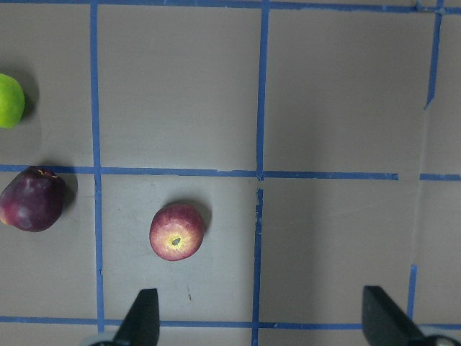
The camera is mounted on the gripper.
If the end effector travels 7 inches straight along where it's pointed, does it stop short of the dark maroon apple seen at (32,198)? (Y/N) Y
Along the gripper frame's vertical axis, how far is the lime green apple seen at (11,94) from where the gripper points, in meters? Up: 0.130 meters
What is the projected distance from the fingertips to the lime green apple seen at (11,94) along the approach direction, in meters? Approx. 0.285 meters
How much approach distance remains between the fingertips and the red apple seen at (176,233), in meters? Approx. 0.273 meters
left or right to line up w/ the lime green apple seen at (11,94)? Left
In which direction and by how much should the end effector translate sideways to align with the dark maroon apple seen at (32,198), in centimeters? Left: 27.0 centimeters
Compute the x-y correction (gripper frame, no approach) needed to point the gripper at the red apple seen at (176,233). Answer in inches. Left: 3.4 inches, down: 2.0 inches
